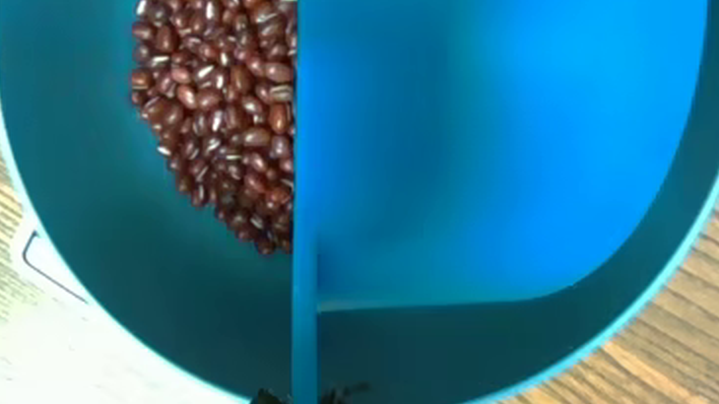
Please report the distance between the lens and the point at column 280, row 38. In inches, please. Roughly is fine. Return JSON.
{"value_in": 7}

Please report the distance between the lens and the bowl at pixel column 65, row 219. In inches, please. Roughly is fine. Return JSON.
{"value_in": 6}

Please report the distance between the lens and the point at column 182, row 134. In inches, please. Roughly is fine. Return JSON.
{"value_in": 7}

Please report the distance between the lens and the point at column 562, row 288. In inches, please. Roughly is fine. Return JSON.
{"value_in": 7}

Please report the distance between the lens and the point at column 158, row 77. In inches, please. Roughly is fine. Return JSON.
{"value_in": 7}

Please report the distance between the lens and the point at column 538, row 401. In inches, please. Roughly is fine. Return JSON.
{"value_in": 11}

